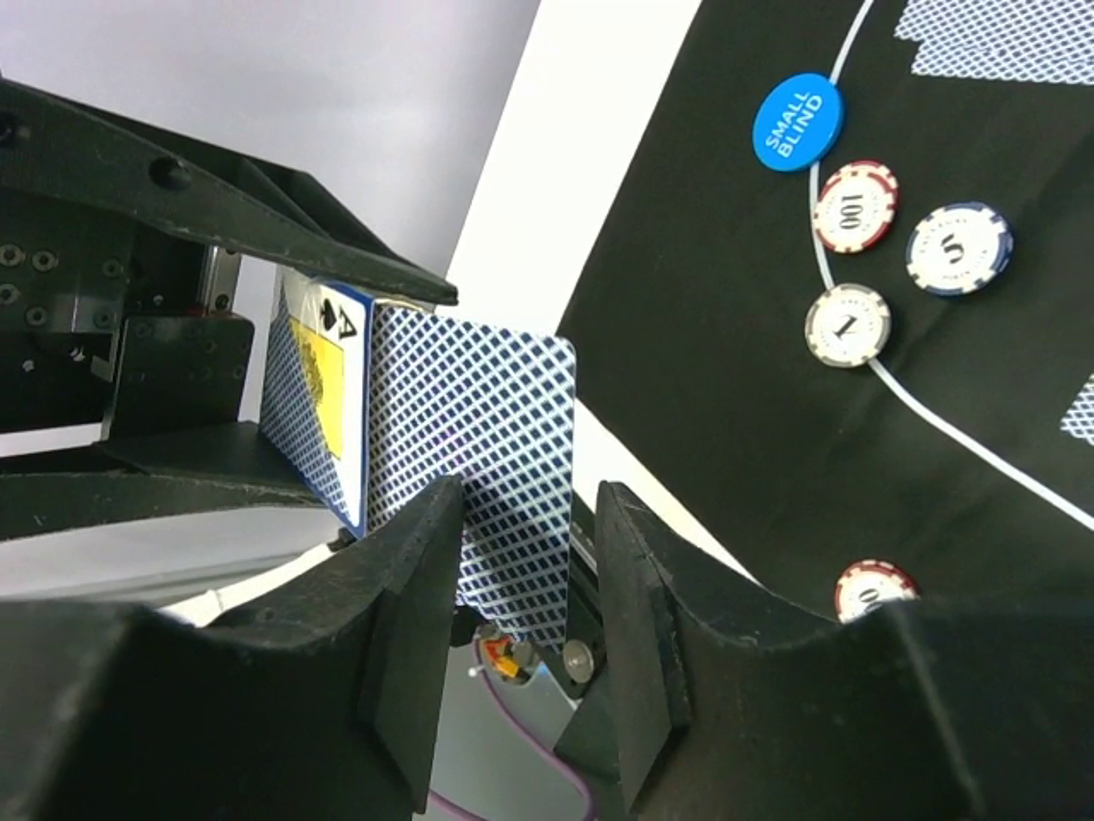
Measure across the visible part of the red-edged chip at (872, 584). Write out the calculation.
Physical span ≈ 3.7 cm
Endpoints: (835, 598), (906, 573)
Span in pixels = √((906 − 835)² + (598 − 573)²) = 75 px
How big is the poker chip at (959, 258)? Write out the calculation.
Physical span ≈ 4.0 cm
Endpoints: (959, 204), (959, 295)
Span in pixels = 295 − 204 = 91 px
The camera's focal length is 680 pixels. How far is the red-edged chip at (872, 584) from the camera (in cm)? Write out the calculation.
Depth = focal length × physical span ÷ span in pixels = 680 × 3.7 ÷ 75 = 33.5 cm
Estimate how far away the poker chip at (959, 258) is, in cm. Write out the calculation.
Depth = focal length × physical span ÷ span in pixels = 680 × 4.0 ÷ 91 = 29.9 cm
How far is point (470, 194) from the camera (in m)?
0.654
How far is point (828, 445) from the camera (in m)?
0.349
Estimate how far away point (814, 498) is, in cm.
35.5
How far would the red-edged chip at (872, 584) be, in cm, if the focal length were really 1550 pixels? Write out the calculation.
Depth = focal length × physical span ÷ span in pixels = 1550 × 3.7 ÷ 75 = 76.5 cm
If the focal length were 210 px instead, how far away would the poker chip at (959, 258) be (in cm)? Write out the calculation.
Depth = focal length × physical span ÷ span in pixels = 210 × 4.0 ÷ 91 = 9.2 cm
